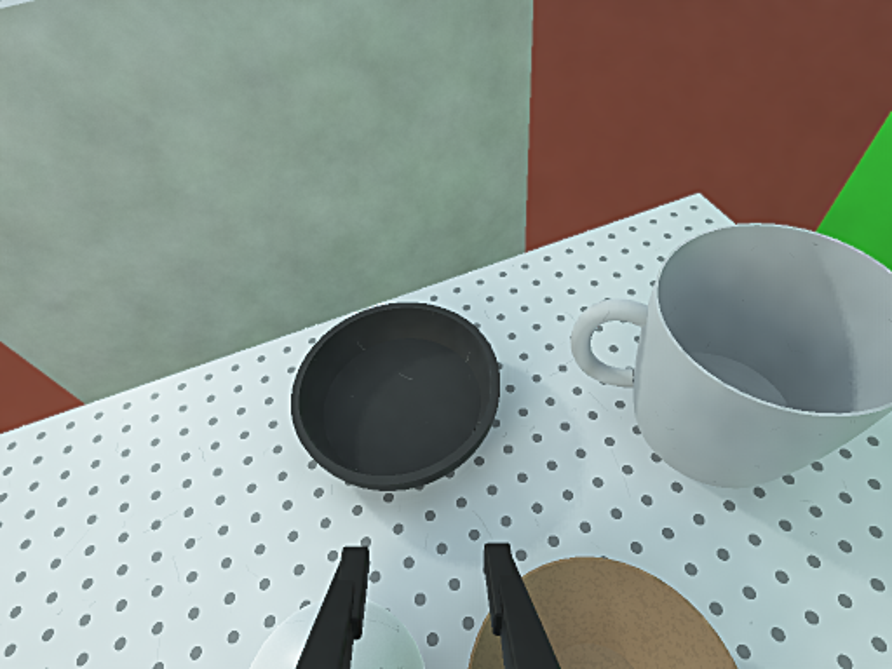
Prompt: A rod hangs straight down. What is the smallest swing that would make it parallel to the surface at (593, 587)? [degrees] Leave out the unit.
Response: 48

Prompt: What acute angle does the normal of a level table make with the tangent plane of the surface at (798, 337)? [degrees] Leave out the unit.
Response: 7

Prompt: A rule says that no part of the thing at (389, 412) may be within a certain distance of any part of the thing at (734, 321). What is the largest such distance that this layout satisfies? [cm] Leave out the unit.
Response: 3.9

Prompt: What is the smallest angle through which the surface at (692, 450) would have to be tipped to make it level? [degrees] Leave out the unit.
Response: 83

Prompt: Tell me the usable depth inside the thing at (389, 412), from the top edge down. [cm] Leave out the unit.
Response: 2.1

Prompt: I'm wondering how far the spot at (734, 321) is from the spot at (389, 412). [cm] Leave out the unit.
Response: 19.5

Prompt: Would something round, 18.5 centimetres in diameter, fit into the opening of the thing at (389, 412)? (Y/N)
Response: N.

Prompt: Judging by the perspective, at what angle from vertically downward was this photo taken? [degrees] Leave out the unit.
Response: 38

